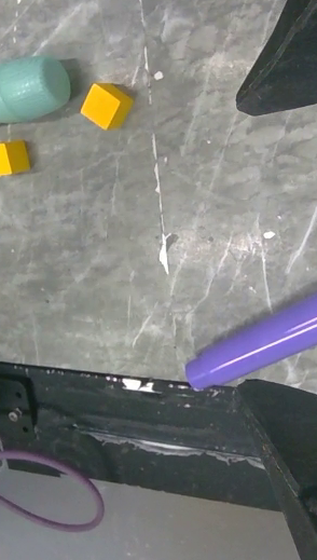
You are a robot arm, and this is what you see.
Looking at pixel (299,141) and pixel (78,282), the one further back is pixel (78,282).
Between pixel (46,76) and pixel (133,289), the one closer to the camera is pixel (46,76).
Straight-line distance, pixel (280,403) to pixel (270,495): 0.33 meters.
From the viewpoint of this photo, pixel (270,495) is 0.42 meters away.
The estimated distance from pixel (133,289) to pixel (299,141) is 0.18 meters.
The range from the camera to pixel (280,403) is 0.14 meters.
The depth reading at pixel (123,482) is 0.48 meters.
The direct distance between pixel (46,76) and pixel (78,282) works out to 0.18 meters.
